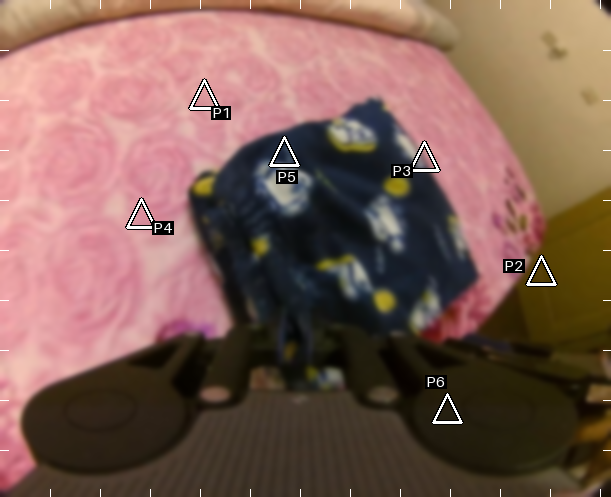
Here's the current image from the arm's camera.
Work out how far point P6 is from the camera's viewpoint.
5.0 centimetres
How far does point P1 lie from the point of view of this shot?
35.2 centimetres
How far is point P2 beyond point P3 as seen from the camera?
79.5 centimetres
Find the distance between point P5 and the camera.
25.4 centimetres
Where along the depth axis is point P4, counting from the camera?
26.4 centimetres
